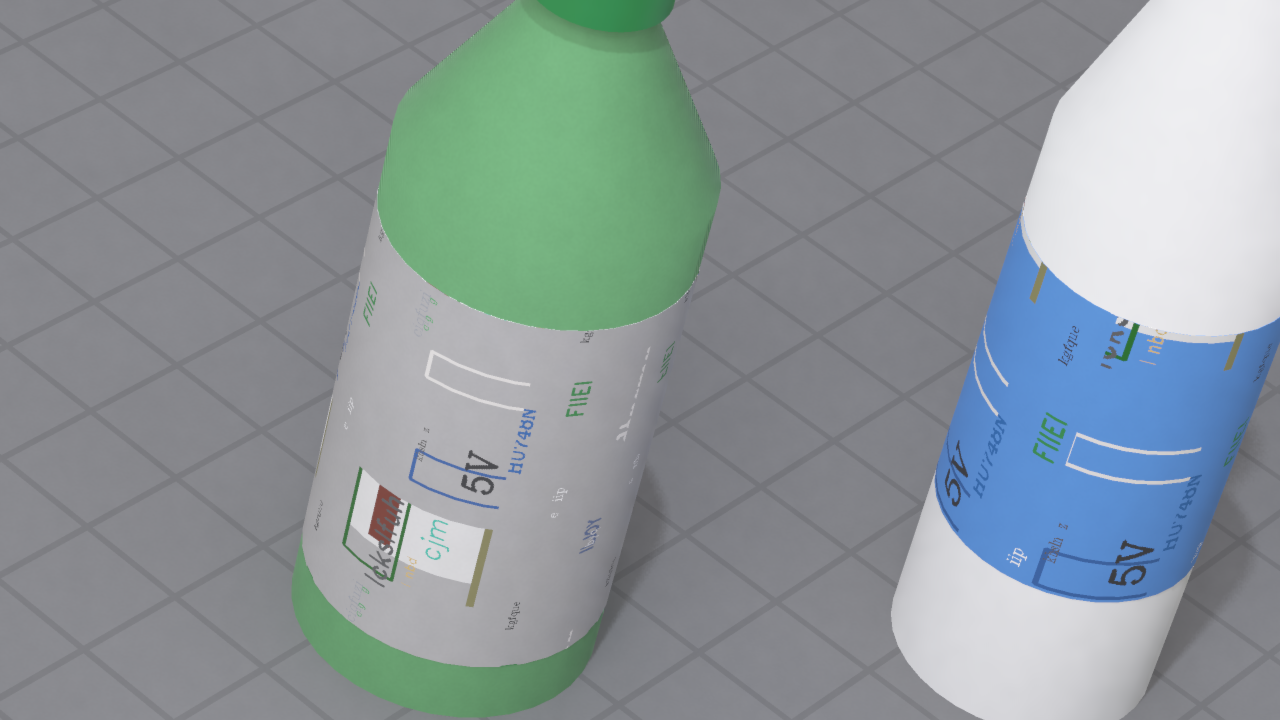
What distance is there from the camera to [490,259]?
0.927 metres

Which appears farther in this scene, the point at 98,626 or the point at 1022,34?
the point at 1022,34

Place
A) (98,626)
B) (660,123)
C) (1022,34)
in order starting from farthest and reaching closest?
(1022,34)
(98,626)
(660,123)

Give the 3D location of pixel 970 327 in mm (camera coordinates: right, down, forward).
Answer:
(80, -8, 1144)

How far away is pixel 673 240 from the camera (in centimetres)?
93.4

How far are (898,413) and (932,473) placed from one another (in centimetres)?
2.1

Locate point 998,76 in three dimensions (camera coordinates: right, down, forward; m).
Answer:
(0.093, -0.073, 1.228)

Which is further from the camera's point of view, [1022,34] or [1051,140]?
[1022,34]

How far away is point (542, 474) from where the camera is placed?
961 mm

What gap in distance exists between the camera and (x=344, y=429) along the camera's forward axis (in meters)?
0.979

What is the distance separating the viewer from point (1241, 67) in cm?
93.9

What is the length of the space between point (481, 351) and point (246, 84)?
236mm

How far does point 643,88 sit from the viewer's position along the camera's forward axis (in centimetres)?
92.4

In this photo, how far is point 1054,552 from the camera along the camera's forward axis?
3.296ft

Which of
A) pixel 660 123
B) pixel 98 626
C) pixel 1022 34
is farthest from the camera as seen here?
pixel 1022 34

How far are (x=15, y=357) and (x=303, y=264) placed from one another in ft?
0.263

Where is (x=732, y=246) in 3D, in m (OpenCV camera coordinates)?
(0.022, -0.027, 1.149)

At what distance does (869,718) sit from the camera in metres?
1.029

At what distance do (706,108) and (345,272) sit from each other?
125 mm

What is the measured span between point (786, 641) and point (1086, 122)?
0.491 feet

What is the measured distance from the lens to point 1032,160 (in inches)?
47.34

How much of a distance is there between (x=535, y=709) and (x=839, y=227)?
7.89 inches
